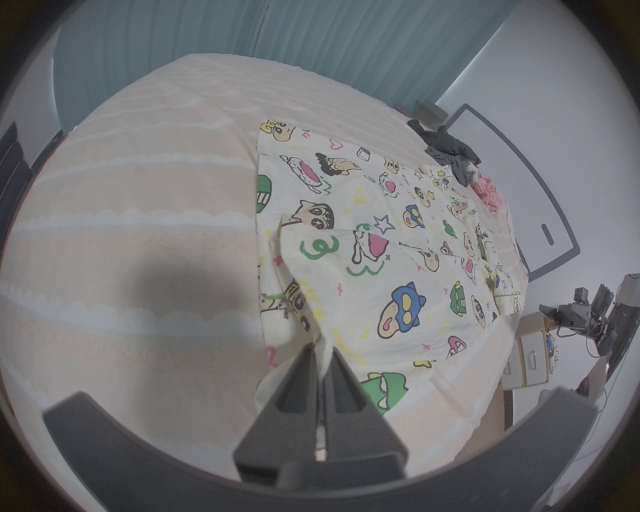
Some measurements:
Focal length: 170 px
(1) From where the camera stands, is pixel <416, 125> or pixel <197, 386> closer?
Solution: pixel <197, 386>
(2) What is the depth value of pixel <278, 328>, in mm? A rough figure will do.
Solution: 102
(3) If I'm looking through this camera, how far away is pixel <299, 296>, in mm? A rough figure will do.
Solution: 98
